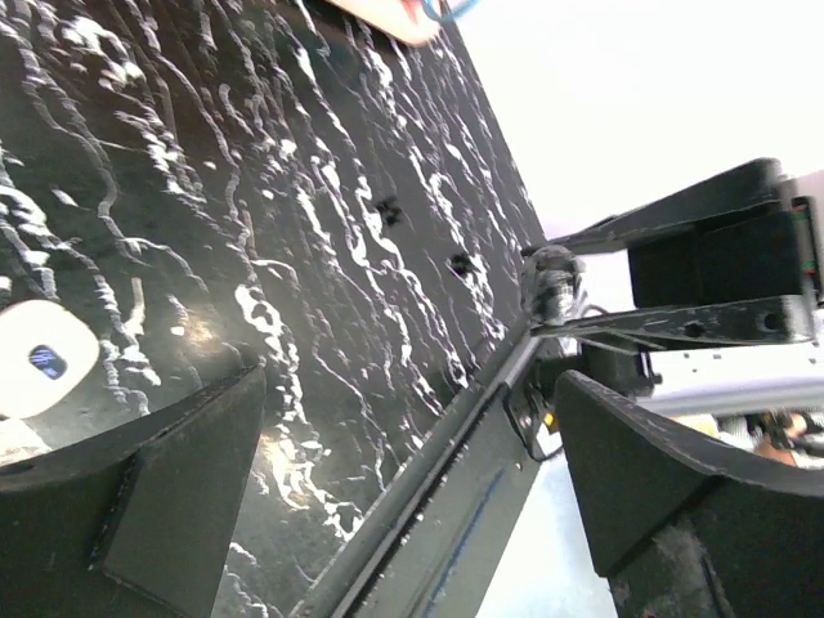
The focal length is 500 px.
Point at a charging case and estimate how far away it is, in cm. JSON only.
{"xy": [49, 350], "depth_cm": 23.6}
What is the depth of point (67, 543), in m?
0.07
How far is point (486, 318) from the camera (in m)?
0.62
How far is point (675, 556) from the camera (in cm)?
8.1
